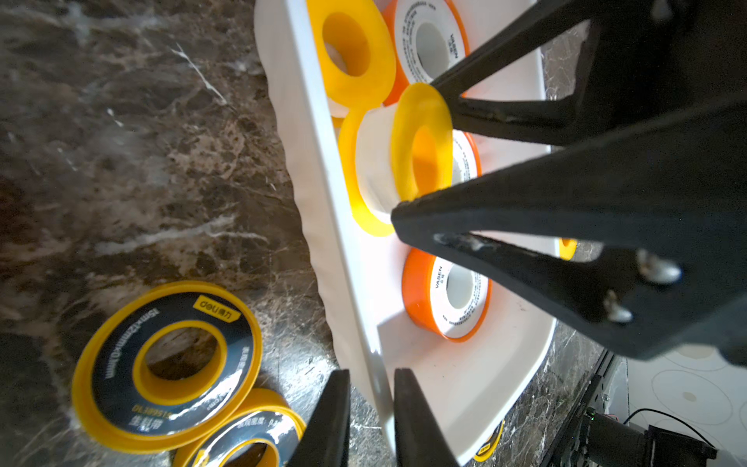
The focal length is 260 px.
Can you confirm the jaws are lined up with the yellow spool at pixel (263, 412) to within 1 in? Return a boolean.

false

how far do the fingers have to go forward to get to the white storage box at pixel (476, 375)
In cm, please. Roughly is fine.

4 cm

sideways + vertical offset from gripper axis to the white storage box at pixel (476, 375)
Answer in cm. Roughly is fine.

right 6 cm / down 5 cm

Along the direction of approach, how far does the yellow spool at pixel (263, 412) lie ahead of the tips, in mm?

7 mm

